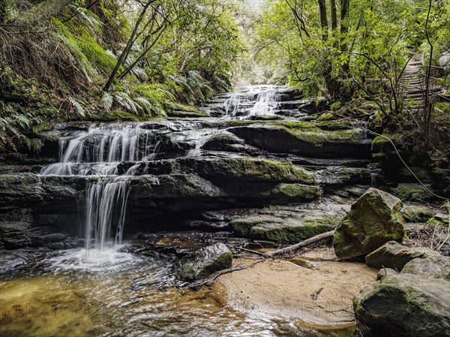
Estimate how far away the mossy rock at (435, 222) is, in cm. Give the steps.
Edge pixels: (425, 222), (448, 221)
Actual span ~ 39.9 cm
Span in the image = sqrt((448 - 425)**2 + (222 - 221)**2) = 23 px
Focal length ~ 250 px
Distance = focal length * actual span / span in the image = 250 * 39.9 / 23 = 433.7 cm
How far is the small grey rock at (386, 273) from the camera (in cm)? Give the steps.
Edge pixels: (376, 279), (397, 271)
Actual span ~ 25.4 cm
Span in the image = sqrt((397 - 376)**2 + (279 - 271)**2) = 22 px
Distance = focal length * actual span / span in the image = 250 * 25.4 / 22 = 288.6 cm
